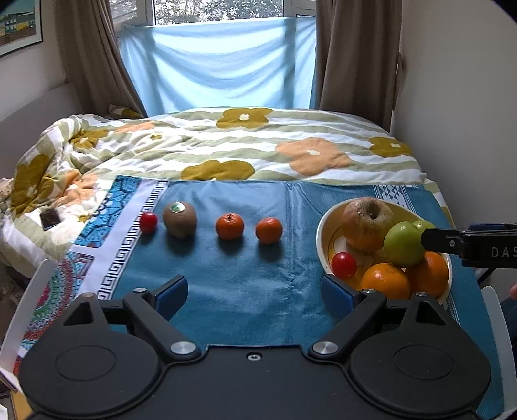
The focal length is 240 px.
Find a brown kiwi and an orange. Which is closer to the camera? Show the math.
Brown kiwi: pixel (180, 219), depth: about 32.4 cm
Orange: pixel (385, 277), depth: about 22.5 cm
Comparison: 22.5 < 32.4
Closer to the camera: orange
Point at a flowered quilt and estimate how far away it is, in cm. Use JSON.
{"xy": [67, 172], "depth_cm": 79.9}
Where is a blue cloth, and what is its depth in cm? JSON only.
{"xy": [246, 61], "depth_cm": 130.9}
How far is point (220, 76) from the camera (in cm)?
137.4
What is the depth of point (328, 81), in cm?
122.2
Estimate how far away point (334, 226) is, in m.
0.328
